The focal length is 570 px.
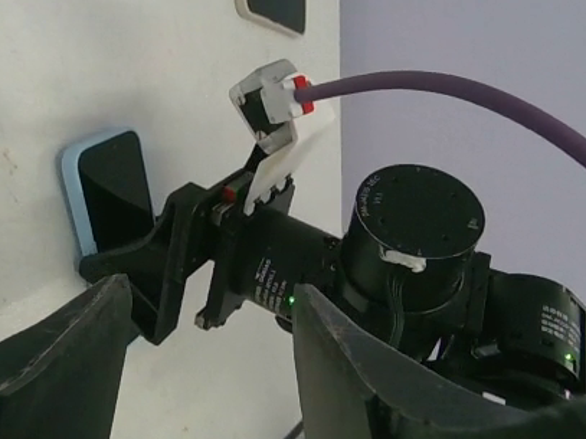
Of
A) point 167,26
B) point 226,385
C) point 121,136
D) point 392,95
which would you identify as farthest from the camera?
point 392,95

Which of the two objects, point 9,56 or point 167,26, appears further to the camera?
point 167,26

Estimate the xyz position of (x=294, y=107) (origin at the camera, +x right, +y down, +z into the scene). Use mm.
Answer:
(0, -56, 284)

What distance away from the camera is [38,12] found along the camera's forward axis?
328mm

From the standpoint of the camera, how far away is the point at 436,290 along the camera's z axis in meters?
0.267

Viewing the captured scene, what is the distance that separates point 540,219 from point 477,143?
5.17 inches

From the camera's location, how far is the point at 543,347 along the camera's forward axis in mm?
284

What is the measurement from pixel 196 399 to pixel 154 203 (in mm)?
190

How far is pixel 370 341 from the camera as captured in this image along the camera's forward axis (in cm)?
10.2

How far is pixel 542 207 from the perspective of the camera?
2.600 feet

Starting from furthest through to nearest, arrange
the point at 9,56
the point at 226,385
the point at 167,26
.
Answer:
1. the point at 226,385
2. the point at 167,26
3. the point at 9,56

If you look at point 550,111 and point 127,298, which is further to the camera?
point 550,111

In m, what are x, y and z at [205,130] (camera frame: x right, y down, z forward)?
(-0.079, -0.080, 0.503)

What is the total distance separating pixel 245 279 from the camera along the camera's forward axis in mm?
319

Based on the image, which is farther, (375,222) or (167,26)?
(167,26)

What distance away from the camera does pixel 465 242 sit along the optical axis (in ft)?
0.816

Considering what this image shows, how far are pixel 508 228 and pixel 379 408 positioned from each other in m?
0.791

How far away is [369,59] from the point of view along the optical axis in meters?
0.848

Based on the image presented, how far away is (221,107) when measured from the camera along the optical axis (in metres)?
0.527

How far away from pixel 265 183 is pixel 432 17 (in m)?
0.595

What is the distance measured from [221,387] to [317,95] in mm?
350

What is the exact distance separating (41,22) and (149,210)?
0.148 meters

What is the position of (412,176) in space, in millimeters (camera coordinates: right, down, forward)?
(53, -19, 264)
